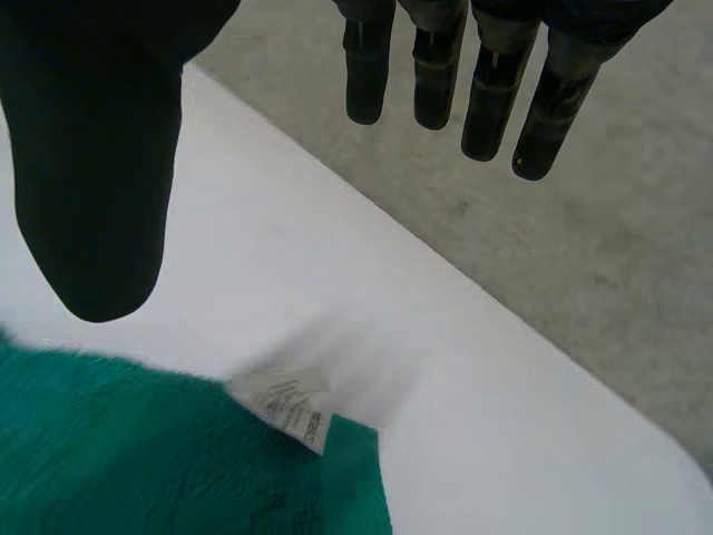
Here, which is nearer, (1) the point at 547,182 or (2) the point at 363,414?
(2) the point at 363,414

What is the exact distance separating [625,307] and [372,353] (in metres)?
0.359

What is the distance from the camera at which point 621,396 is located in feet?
1.913

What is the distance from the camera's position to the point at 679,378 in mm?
548

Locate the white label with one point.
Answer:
[287, 405]

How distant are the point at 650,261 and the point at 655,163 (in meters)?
0.118

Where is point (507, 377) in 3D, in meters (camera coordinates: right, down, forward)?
(0.174, 0.128, 0.492)

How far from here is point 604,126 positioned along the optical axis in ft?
1.713

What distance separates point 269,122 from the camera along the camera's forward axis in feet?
2.370

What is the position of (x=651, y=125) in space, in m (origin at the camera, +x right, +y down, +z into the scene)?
(0.345, -0.160, 0.501)

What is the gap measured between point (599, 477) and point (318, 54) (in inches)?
25.63

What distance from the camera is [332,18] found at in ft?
2.100

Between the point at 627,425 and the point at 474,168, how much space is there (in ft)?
1.242

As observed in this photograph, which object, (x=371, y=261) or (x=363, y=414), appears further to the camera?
(x=371, y=261)

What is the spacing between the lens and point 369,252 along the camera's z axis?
1.809ft

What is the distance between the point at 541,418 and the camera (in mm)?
461

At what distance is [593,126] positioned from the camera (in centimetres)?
52.8
